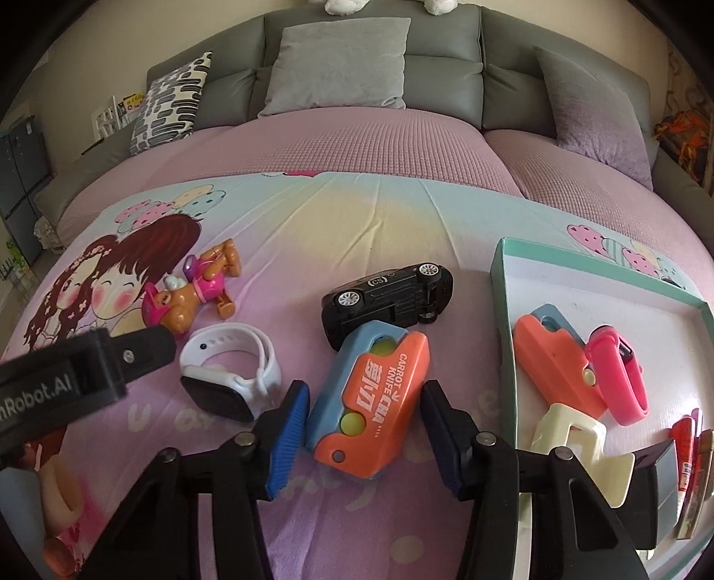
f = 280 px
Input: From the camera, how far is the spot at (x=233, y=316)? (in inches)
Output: about 6.3 inches
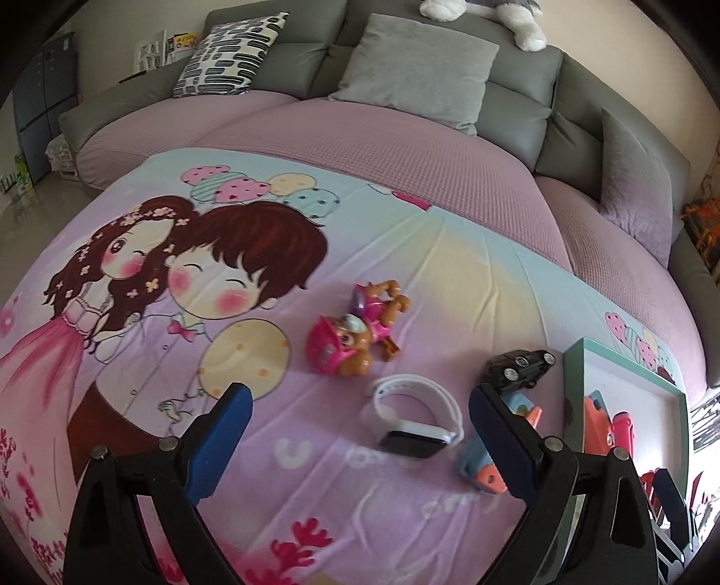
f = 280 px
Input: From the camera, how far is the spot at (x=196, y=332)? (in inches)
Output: about 7.0 inches
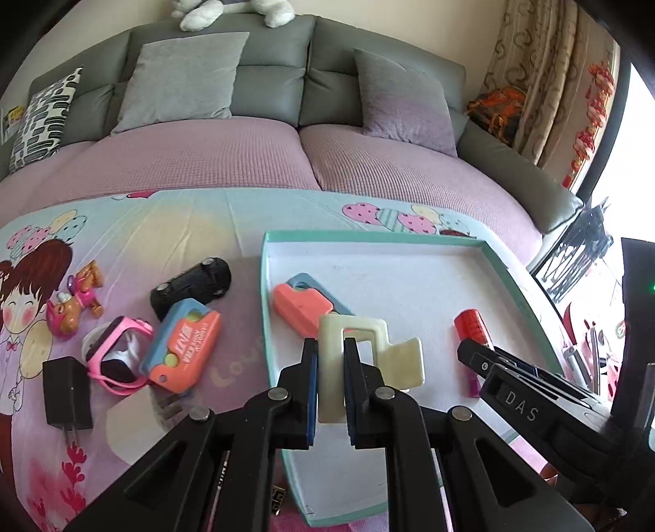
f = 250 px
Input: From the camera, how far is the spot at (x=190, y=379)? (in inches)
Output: about 5.6 inches
